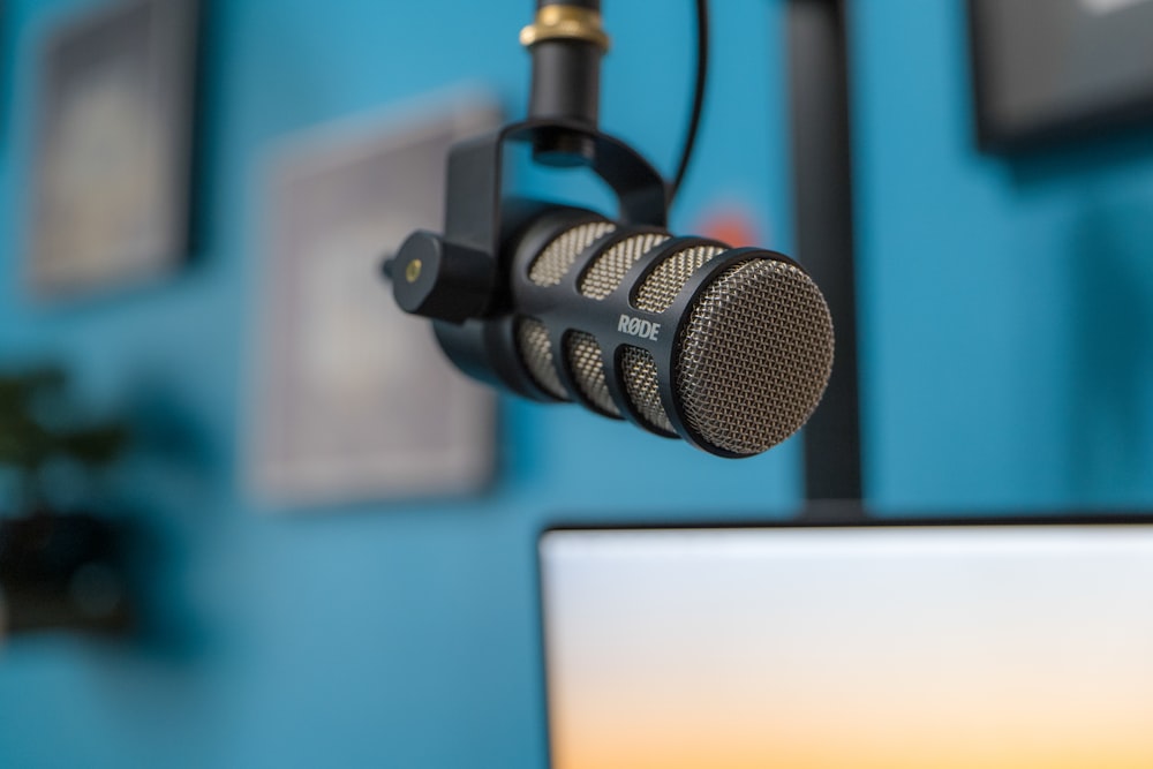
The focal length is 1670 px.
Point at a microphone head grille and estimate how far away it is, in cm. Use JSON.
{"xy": [753, 355], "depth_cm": 53.5}
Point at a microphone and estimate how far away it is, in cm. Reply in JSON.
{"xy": [643, 326], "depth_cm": 53.9}
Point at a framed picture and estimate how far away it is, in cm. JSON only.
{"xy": [349, 319], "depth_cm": 141.1}
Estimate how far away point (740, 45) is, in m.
1.134
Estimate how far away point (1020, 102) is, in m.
0.923
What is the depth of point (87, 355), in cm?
179.5
